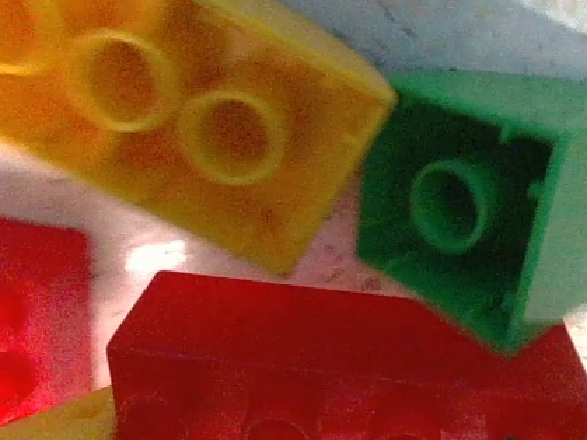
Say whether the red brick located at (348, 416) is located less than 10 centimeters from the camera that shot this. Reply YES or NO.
YES
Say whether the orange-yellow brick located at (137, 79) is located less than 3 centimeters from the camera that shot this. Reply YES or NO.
NO
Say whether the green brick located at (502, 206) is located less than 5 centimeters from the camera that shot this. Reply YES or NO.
NO
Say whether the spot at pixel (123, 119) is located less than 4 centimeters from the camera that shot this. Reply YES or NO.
NO
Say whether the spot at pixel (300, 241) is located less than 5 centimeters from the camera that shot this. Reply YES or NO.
NO
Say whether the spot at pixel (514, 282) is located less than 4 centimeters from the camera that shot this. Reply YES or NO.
NO
